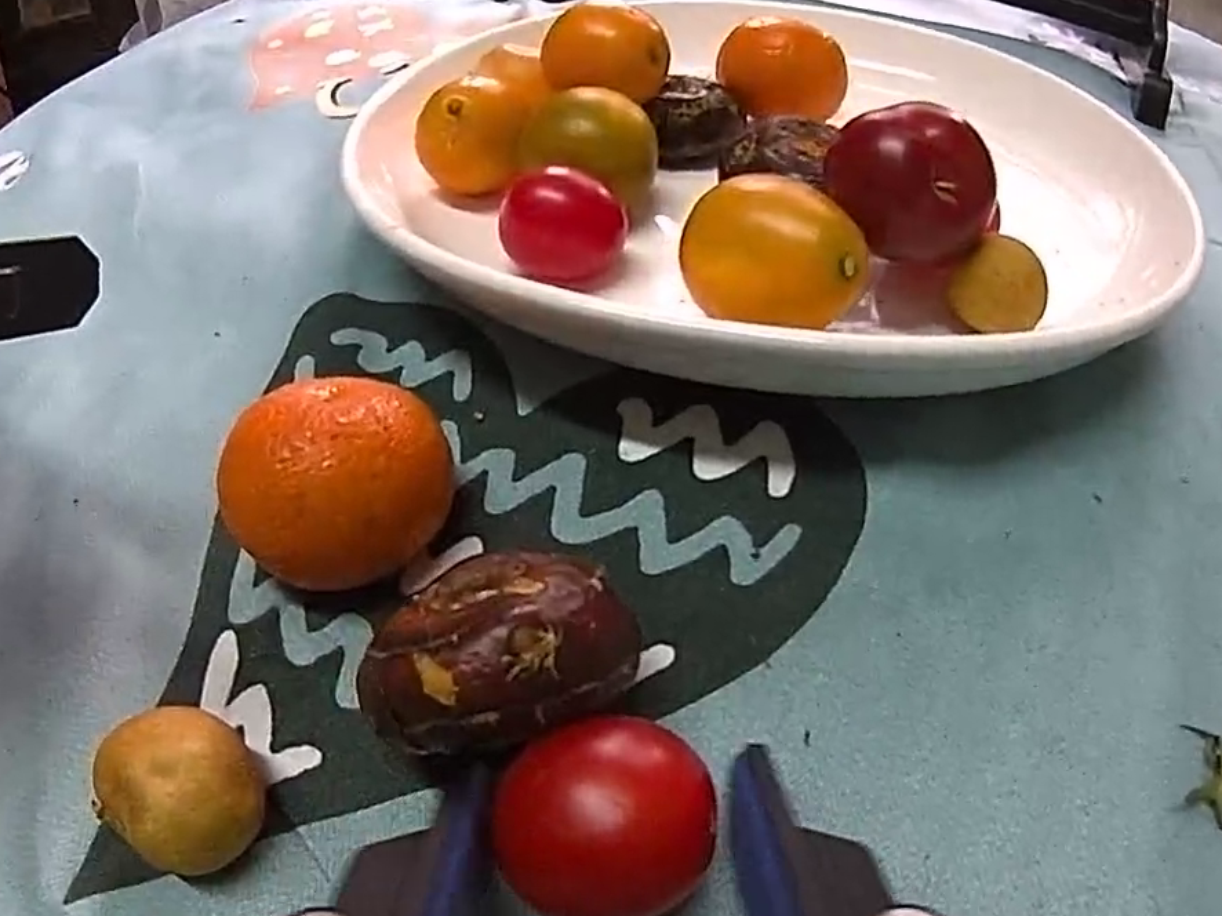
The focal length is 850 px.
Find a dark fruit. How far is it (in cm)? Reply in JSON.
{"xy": [505, 649], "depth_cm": 11.0}
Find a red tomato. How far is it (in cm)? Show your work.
Pixel: (606, 811)
Edge pixels: (491, 823), (715, 823)
Span in the image = 715 - 491 = 224 px
Physical span: about 3.0 cm
Depth = focal length * physical span / span in the image = 850 * 3.0 / 224 = 11.4 cm
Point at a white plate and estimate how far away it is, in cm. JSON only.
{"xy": [1104, 207], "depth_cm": 22.3}
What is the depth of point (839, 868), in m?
0.093
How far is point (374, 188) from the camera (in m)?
0.200
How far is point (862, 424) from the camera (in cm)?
18.1
